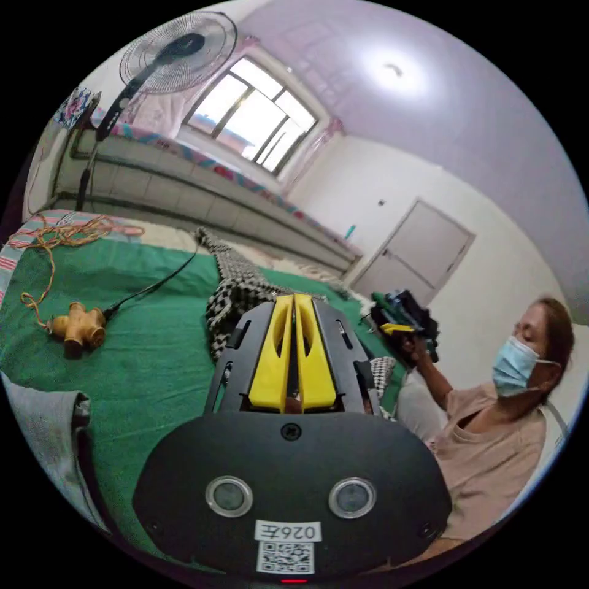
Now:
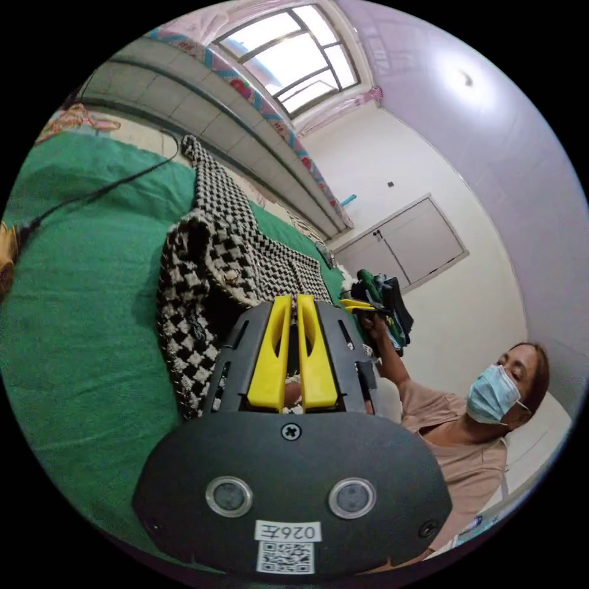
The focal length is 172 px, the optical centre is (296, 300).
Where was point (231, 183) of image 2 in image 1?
[242, 258]
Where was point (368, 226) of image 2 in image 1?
[375, 248]
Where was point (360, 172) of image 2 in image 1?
[351, 202]
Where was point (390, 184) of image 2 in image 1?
[381, 202]
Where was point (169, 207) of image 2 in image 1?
[205, 288]
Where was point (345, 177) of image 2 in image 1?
[339, 211]
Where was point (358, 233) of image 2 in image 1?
[368, 259]
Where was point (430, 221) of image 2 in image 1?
[429, 221]
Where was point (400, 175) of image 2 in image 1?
[387, 190]
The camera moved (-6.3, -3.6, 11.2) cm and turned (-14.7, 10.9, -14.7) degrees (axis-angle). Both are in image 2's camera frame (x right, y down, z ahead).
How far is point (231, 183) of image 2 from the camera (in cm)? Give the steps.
Same point in image 1: (242, 258)
Lens distortion: too large to triangulate
Estimated depth ≈ 40.4 cm
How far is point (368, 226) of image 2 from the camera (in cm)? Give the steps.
Same point in image 1: (375, 248)
Lens distortion: too large to triangulate
Estimated depth ≈ 233.4 cm
